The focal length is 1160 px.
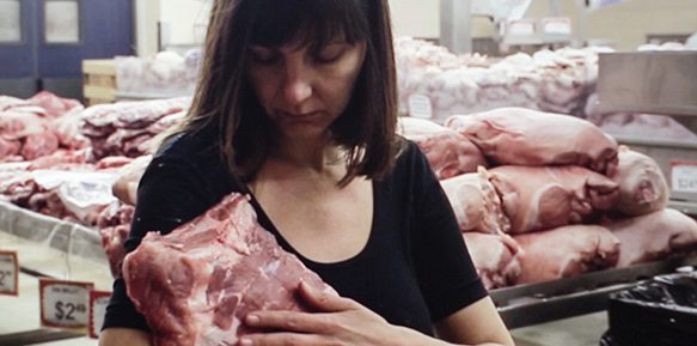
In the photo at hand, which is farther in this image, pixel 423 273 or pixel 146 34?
pixel 146 34

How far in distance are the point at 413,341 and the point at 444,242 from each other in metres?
0.21

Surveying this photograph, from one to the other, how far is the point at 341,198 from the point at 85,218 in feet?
6.70

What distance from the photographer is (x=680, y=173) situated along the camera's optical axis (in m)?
5.14

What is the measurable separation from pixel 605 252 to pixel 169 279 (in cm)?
233

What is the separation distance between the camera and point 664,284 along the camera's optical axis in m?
2.79

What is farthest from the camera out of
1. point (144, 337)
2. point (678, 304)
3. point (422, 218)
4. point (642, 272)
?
point (642, 272)

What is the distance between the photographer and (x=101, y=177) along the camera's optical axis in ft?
12.0

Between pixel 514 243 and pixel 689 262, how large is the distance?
70 cm

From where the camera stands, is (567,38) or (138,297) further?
(567,38)

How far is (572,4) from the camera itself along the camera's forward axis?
49.0 feet

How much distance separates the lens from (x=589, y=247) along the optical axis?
132 inches

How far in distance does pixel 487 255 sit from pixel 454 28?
305cm

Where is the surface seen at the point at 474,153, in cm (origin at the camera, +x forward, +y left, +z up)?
(360, -39, 6)

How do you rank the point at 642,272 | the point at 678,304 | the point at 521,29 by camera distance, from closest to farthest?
the point at 678,304
the point at 642,272
the point at 521,29

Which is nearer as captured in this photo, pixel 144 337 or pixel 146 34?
pixel 144 337

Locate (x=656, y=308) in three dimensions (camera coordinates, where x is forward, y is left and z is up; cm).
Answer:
(252, -66, -29)

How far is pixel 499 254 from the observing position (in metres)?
3.16

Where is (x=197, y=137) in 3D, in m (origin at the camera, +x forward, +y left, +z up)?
(1.40, 0.18, 0.04)

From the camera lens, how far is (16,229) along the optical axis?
357 centimetres

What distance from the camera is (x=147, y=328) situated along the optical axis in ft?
4.25

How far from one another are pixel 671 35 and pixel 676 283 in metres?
11.2

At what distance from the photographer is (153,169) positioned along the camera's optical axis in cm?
138
